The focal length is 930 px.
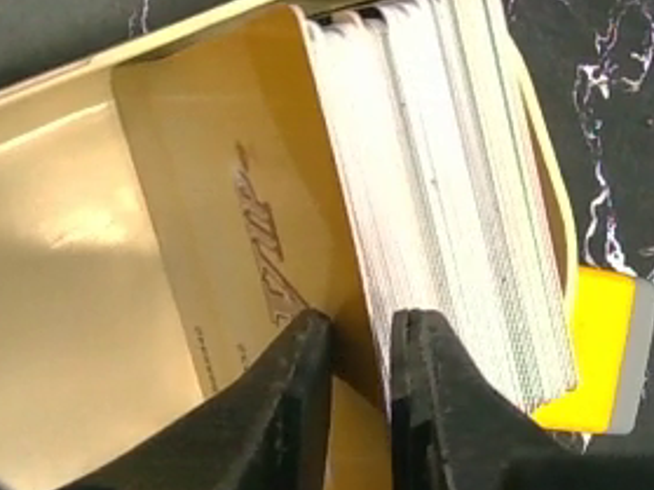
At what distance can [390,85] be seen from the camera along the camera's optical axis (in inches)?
5.65

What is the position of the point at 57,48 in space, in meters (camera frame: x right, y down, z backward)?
(-0.054, -0.040, -0.192)

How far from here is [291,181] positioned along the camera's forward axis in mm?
148

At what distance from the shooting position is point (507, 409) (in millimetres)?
98

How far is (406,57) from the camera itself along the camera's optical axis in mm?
145

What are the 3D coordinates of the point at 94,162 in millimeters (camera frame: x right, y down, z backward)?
(-47, -17, -193)

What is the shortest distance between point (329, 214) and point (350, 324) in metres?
0.017

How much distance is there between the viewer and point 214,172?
168mm

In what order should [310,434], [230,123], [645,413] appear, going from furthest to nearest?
[645,413] > [230,123] > [310,434]

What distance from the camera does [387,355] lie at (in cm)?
14.1

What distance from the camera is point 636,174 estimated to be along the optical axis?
0.868 ft

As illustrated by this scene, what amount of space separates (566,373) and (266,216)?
0.199ft

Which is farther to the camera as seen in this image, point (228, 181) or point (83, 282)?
point (83, 282)

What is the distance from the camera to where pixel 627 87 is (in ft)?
0.854

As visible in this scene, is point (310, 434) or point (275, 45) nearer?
point (310, 434)

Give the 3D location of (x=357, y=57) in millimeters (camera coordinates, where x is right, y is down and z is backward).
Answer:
(5, -29, -140)

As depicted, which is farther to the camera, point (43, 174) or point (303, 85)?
point (43, 174)

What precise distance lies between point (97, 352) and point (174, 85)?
0.200 feet

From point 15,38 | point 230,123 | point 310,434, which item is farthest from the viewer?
point 15,38

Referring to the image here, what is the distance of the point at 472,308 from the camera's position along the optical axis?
15.3 centimetres

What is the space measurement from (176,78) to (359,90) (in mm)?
44

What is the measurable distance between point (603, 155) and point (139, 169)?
134mm

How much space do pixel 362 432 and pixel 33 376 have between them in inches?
3.11
